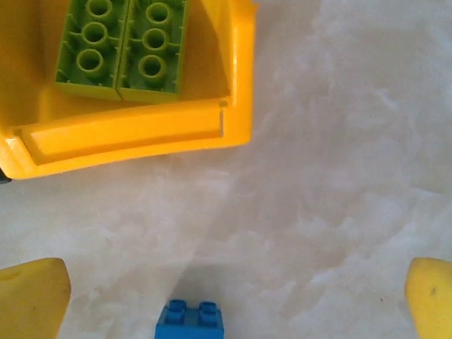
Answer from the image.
Always grabbing the rightmost remaining item in view, which of the lime green brick @ x=95, y=19 or the blue lego @ x=185, y=329 gets picked second? -> the lime green brick
Panning a tight window horizontally from the blue lego @ x=185, y=329 toward the lime green brick @ x=95, y=19: is that a pan to the left or right? -> left
In pixel coordinates where y counts downward from the top row, which of the blue lego @ x=185, y=329 or the lime green brick @ x=95, y=19 has the larger y value? -> the blue lego
